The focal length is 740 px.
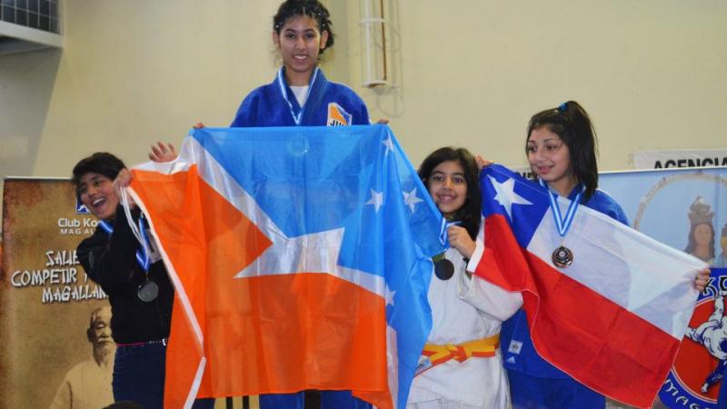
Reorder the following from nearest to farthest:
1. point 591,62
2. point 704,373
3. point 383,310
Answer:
point 383,310, point 704,373, point 591,62

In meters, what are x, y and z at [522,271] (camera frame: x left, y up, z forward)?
(-0.58, -0.24, 2.70)

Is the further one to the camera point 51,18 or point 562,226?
point 51,18

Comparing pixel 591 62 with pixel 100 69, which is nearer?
pixel 591 62

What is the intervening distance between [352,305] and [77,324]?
2.67m

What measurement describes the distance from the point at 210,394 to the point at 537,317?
1205 mm

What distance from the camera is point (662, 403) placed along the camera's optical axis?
13.0 feet

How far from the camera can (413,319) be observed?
243 centimetres

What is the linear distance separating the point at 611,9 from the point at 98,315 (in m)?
3.93

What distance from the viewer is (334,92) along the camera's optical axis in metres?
2.94

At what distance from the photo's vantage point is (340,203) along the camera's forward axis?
8.44 ft

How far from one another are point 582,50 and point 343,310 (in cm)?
334

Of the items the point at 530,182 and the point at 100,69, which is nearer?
the point at 530,182

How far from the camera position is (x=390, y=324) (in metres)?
2.49

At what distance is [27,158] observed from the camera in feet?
22.6

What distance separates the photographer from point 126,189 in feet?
8.07

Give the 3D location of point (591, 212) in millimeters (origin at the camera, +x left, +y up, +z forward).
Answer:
(-846, -29, 2738)

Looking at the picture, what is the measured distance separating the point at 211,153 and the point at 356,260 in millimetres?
637

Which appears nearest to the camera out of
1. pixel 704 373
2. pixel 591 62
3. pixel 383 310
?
pixel 383 310

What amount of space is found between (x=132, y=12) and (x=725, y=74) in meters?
4.66

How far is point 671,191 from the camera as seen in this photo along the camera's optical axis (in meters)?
4.11

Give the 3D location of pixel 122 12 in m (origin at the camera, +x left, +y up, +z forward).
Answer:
(2.08, 1.65, 6.35)

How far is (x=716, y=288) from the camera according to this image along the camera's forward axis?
12.7 feet
